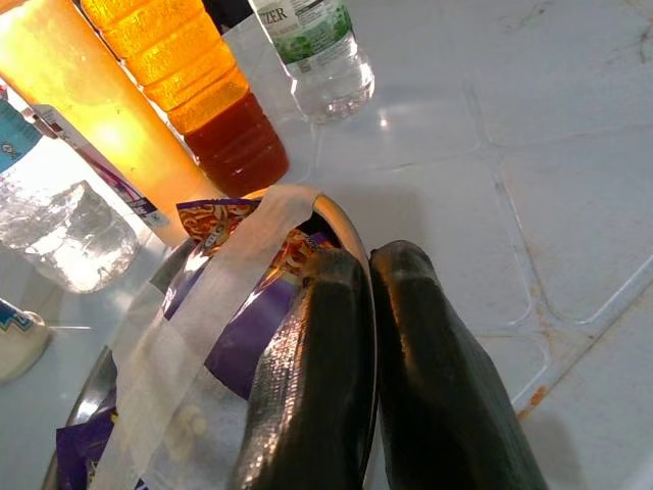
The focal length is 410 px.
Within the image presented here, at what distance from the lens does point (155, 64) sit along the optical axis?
21.4cm

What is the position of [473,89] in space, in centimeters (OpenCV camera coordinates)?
(9.2, -9.4, 25.9)

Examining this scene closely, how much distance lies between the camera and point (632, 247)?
0.144m

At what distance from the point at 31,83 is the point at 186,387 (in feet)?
0.557

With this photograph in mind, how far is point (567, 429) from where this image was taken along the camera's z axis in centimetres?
11.5

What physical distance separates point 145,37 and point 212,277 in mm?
141

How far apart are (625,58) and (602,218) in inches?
4.67

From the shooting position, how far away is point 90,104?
21.1 centimetres

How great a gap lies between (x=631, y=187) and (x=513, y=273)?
0.058 meters

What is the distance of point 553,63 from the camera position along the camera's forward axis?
24.2 centimetres

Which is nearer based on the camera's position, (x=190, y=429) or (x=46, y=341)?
(x=190, y=429)

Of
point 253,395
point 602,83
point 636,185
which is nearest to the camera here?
point 253,395

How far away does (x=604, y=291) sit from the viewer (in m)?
0.137

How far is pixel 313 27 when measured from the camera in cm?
25.9

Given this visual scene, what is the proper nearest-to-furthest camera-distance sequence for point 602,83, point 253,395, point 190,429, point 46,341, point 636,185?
point 253,395 → point 190,429 → point 636,185 → point 602,83 → point 46,341

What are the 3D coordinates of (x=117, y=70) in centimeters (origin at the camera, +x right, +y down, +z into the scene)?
(-11.0, -8.8, 21.5)

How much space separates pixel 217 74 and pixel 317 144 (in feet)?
0.292

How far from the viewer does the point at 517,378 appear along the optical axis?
12.9 centimetres

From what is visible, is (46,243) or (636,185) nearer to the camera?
(636,185)

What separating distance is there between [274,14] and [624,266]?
9.14 inches

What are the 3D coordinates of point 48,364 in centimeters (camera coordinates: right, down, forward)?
(-16.8, 7.5, 24.8)

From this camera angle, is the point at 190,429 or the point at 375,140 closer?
the point at 190,429

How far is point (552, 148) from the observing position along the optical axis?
0.636ft
